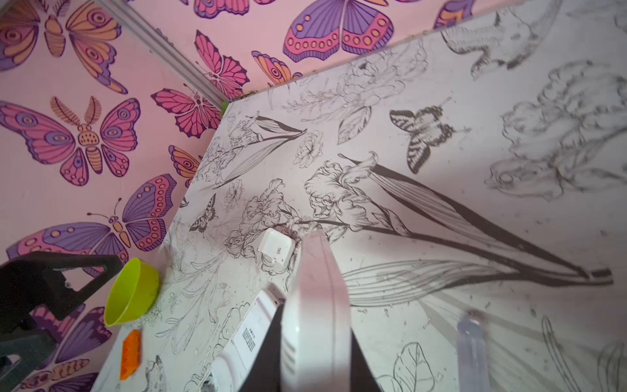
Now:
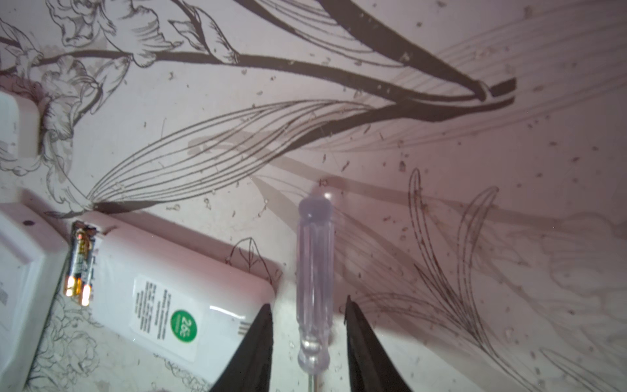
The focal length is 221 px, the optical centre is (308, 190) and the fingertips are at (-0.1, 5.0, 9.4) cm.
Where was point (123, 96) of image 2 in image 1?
[341, 243]
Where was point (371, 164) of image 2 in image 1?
[507, 307]
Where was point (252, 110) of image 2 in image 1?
[418, 261]
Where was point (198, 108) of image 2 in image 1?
[384, 256]
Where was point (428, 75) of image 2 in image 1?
[540, 258]
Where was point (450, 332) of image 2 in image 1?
out of view
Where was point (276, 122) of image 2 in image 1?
[434, 270]
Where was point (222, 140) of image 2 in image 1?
[398, 275]
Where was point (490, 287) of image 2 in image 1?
out of view
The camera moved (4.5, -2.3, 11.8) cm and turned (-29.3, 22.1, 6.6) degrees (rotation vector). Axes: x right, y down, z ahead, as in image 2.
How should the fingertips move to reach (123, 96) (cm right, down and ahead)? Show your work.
Match in image 1: (341, 243)
Lens distortion: small
With the camera's turn undone = (341, 243) rotated by (29.3, -22.1, -6.6) degrees = (252, 127)
Parallax in x = 252 - 123 = 129 px
Pixels from centre = 252 - 308 = -56 px
Depth = (focal length * move right - pixels from centre * move ahead) / parallax = (221 * 4.5 - (-56) * 11.8) / 129 = (994.5 - (-660.8)) / 129 = 1655.3 / 129 = 12.8 cm
Right of the camera ≈ -10.7 cm
Down from the camera ≈ -5.2 cm
Offset = (right, down, depth) - fingertips = (-10.7, -5.2, 12.8) - (-0.1, 5.0, 9.4) = (-10.6, -10.2, 3.4) cm
Would closing now pinch that exact spot? no
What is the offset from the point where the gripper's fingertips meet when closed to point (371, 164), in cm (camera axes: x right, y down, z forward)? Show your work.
Match in image 1: (507, 307)
Lens distortion: small, but non-square pixels can throw off triangulation
Depth by eye ≈ 10.1 cm
Right of the camera = (x - centre x) * depth / focal length = (371 - 308) * 10.1 / 221 = 2.9 cm
Down from the camera = (y - centre y) * depth / focal length = (164 - 190) * 10.1 / 221 = -1.2 cm
Offset = (right, down, depth) - fingertips = (2.9, -1.2, 10.1) - (-0.1, 5.0, 9.4) = (3.0, -6.2, 0.7) cm
Would closing now pinch that exact spot? no
